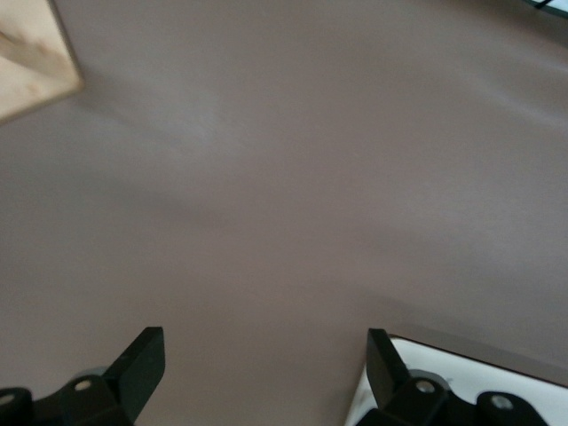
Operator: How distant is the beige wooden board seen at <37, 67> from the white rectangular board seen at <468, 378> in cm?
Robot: 70.8
